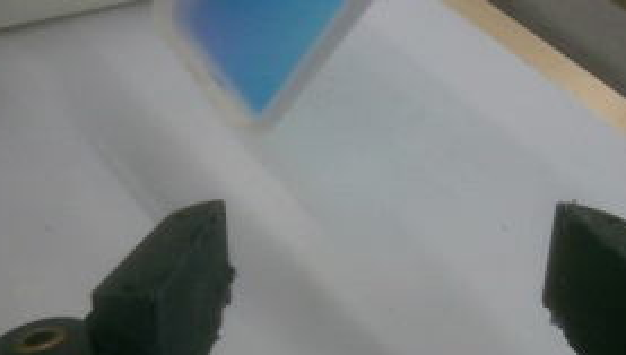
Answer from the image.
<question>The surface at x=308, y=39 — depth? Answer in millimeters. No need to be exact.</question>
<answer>171</answer>
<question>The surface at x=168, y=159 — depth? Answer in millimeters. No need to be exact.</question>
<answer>257</answer>
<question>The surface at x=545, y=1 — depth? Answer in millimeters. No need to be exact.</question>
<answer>2131</answer>
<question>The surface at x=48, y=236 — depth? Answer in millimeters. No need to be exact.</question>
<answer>217</answer>
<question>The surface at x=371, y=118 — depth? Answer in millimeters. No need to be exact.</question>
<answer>310</answer>
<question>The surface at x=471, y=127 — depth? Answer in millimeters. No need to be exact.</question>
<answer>326</answer>
